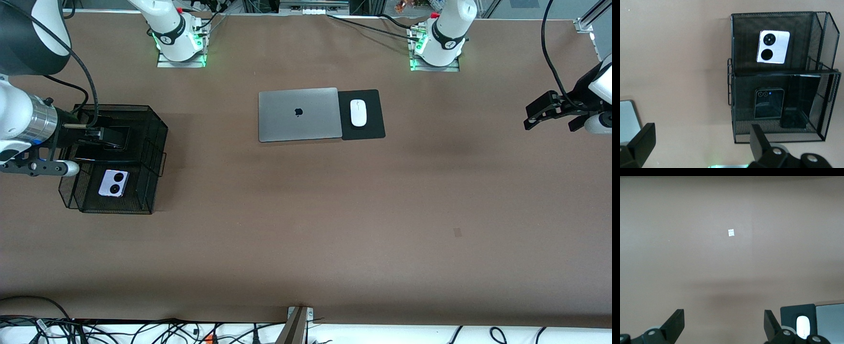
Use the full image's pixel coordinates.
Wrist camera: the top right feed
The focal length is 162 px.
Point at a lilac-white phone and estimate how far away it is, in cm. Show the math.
Location: (773, 46)
Opposite edges: (770, 63), (775, 30)
Size in pixels = √((775 - 770)² + (63 - 30)²) = 33 px
Real size ≈ 8.6 cm
Distance from the camera = focal length · real size / size in pixels = 162 · 8.6 / 33 = 42.2 cm
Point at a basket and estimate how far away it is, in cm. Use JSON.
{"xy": [743, 54], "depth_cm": 50.8}
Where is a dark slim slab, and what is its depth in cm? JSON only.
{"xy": [794, 117], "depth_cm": 42.4}
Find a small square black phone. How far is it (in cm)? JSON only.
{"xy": [769, 103], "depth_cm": 40.8}
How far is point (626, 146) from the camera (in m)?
0.112
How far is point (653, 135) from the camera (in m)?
0.147
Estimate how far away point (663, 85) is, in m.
0.550
